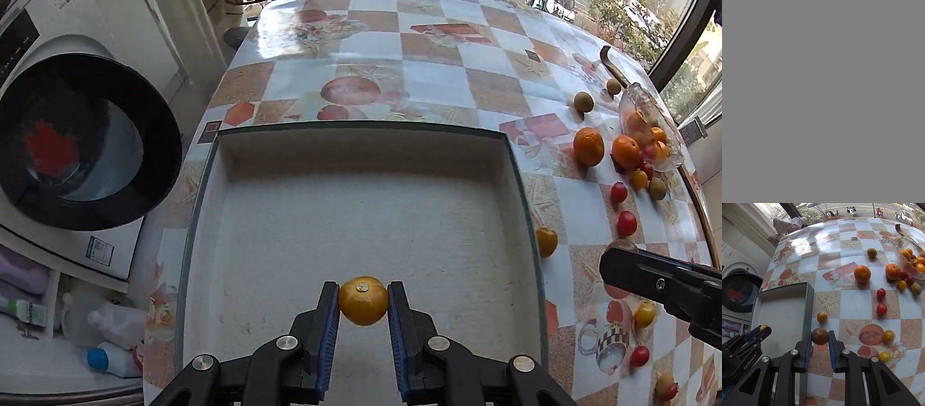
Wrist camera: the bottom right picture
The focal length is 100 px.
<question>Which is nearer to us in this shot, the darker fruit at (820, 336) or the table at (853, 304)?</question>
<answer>darker fruit</answer>
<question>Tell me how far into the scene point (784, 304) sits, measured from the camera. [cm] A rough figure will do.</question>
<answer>25</answer>
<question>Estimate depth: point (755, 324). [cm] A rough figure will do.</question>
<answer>25</answer>
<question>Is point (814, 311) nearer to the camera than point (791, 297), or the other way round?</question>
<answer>point (814, 311)</answer>
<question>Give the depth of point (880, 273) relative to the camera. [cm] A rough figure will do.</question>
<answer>19</answer>
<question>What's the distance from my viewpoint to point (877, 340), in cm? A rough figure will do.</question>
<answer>15</answer>
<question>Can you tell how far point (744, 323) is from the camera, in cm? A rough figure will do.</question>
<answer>72</answer>
